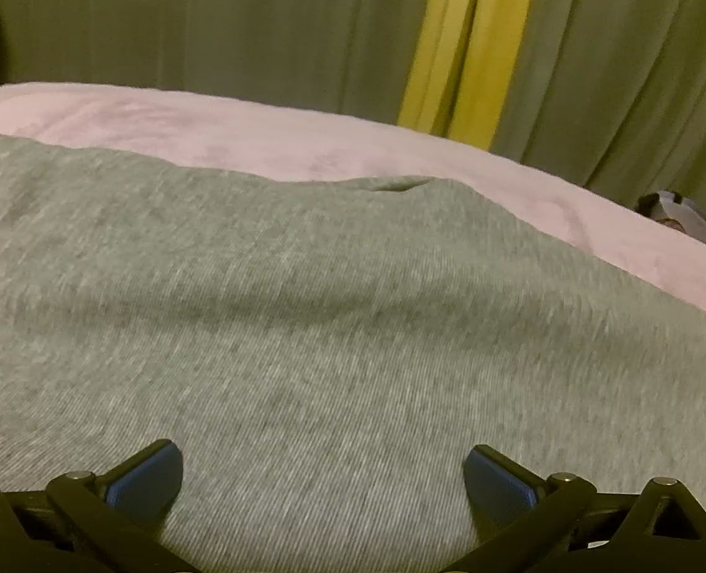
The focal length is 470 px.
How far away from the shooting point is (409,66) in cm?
103.4

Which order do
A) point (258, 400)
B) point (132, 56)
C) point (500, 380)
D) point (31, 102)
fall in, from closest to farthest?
point (258, 400) < point (500, 380) < point (31, 102) < point (132, 56)

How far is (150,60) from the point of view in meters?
1.083

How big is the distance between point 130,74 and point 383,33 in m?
0.693

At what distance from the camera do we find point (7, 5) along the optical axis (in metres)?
0.956

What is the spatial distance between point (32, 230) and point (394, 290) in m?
0.164

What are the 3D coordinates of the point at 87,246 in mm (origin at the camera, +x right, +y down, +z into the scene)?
(-111, -20, 174)

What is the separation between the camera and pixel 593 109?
3.409 feet

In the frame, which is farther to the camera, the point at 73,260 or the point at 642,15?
the point at 642,15

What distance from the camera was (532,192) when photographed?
1.261 feet

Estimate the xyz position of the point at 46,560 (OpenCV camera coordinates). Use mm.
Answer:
(-47, 41, 51)

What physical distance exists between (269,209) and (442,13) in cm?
97.9

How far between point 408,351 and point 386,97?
1046 mm

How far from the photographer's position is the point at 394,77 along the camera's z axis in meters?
1.065

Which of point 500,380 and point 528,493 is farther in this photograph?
point 500,380

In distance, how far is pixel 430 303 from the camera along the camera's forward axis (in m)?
0.199

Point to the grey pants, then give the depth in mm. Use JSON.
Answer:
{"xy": [293, 312], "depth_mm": 180}

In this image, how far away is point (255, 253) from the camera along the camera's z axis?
0.188 m

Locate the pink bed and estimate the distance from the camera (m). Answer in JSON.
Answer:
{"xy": [256, 120], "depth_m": 0.409}
